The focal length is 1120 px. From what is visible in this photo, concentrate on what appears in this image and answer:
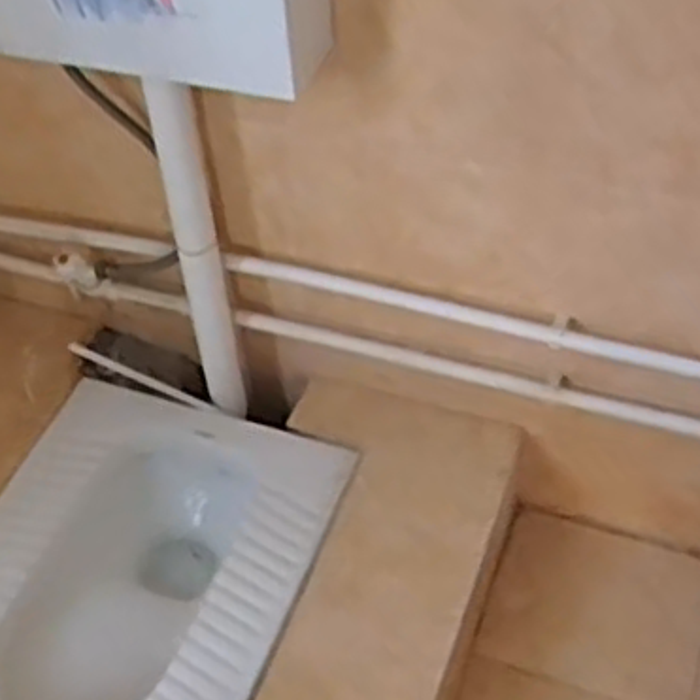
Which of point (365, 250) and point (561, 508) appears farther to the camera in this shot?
point (561, 508)

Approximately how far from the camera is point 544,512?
160.3 cm

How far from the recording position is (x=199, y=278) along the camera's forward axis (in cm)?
141.2

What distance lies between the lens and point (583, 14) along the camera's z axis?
1.06 metres

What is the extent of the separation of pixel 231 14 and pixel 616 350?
594mm

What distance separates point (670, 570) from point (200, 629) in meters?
0.66

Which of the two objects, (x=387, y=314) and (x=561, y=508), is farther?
(x=561, y=508)

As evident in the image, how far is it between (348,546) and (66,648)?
0.37 m

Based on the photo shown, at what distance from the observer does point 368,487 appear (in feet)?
4.74

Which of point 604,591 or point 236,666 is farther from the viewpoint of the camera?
point 604,591

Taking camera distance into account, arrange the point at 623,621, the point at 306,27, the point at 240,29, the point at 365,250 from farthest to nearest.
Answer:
the point at 623,621, the point at 365,250, the point at 306,27, the point at 240,29

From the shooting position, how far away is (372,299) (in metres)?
1.42

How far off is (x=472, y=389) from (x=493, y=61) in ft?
1.64

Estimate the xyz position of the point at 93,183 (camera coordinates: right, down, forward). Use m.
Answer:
(-0.340, -0.220, 1.461)

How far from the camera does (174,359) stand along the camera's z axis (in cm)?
166.1

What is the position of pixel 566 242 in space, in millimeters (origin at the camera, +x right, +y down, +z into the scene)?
(241, -120, 1247)

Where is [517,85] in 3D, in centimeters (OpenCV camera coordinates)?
(17.2, -27.1, 114.2)

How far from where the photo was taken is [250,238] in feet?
4.68

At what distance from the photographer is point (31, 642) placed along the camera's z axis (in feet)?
4.50

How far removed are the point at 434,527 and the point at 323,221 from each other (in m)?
0.40

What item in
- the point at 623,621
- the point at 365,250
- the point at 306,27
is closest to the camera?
the point at 306,27

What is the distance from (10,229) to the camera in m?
1.56

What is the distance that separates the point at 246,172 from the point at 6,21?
1.108ft
